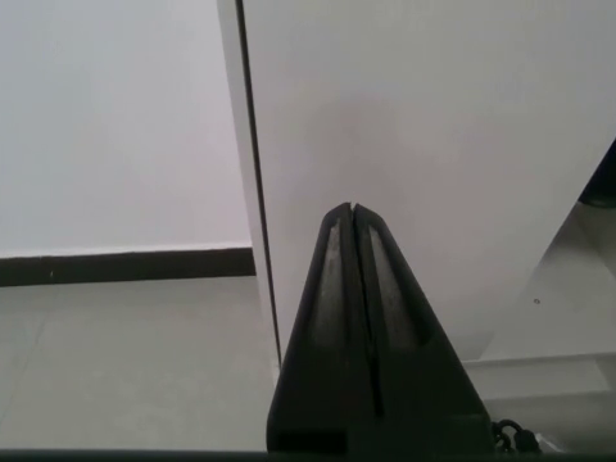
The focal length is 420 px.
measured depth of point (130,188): 67.3 cm
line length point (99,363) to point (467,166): 68.3 cm
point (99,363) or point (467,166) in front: point (467,166)
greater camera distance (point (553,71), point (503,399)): point (503,399)
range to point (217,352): 72.8 cm
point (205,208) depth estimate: 71.1 cm
